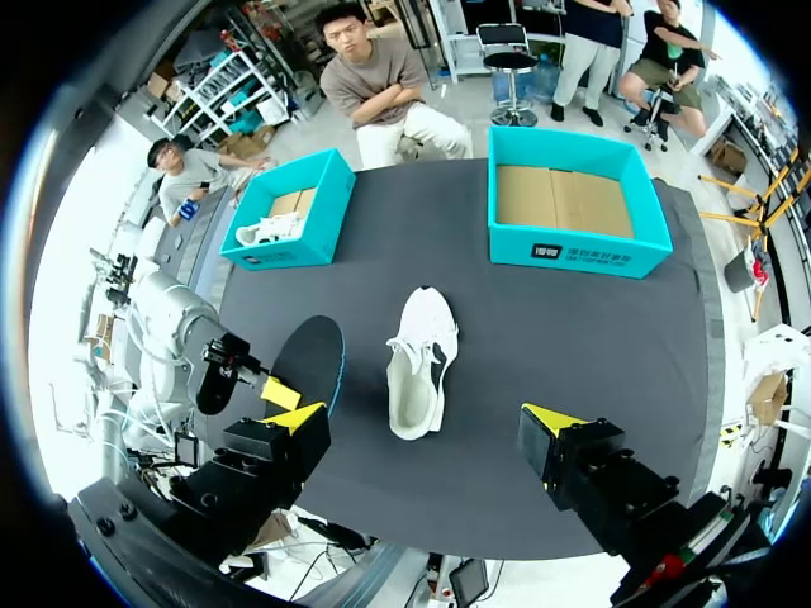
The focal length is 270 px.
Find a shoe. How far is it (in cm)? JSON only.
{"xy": [418, 361], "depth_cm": 40.4}
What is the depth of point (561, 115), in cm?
148.8
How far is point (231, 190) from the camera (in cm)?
106.9
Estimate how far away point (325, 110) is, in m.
2.365
